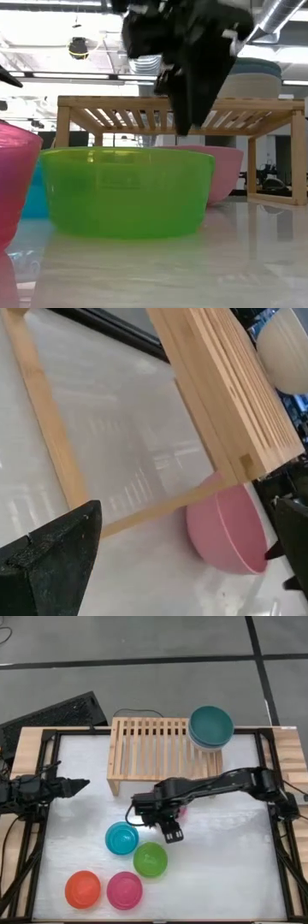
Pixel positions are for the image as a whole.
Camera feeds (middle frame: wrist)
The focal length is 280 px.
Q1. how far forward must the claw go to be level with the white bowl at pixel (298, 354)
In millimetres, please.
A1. 340 mm

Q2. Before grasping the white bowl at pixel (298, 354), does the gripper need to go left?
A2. no

